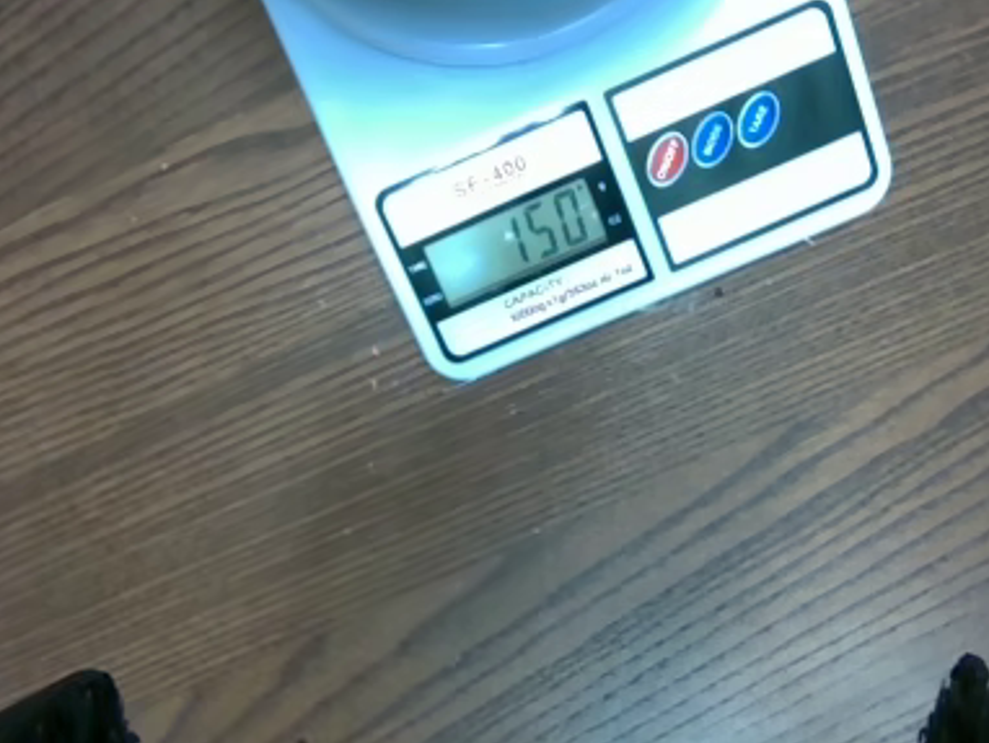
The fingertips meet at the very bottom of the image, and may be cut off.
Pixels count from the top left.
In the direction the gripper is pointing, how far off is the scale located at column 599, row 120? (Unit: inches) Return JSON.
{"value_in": 7}
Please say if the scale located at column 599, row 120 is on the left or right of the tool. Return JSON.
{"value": "right"}
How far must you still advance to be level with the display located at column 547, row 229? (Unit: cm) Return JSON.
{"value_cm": 18}
